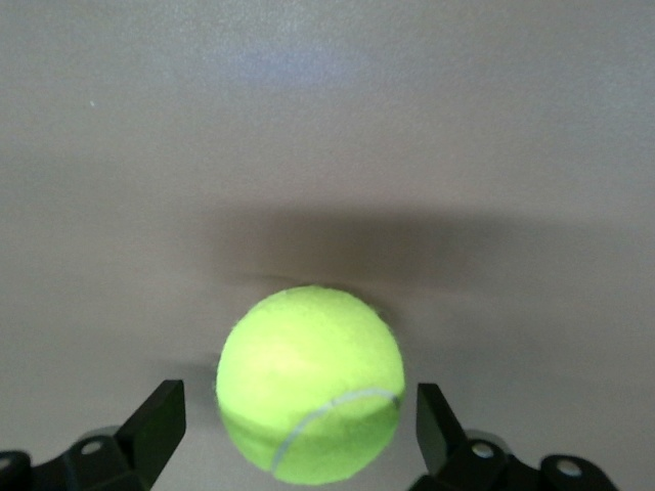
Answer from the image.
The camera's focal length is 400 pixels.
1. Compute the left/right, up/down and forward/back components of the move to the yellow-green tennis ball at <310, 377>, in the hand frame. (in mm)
5 mm right, 28 mm up and 49 mm back
